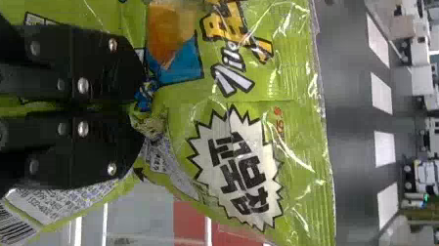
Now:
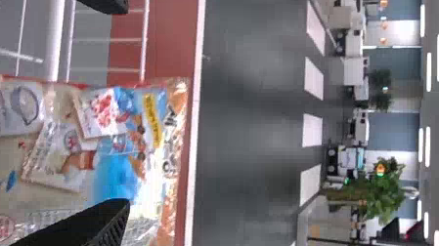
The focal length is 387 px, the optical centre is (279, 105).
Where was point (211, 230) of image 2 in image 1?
out of view
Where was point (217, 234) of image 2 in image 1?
out of view
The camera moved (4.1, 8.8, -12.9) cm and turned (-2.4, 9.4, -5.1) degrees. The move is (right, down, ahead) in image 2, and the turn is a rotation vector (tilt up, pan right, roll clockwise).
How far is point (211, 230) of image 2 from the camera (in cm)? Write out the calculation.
Match in image 1: out of view, so can't triangulate
Estimated depth ≈ 298.5 cm
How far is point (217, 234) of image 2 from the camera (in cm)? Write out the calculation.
Match in image 1: out of view, so can't triangulate
Estimated depth ≈ 307.8 cm
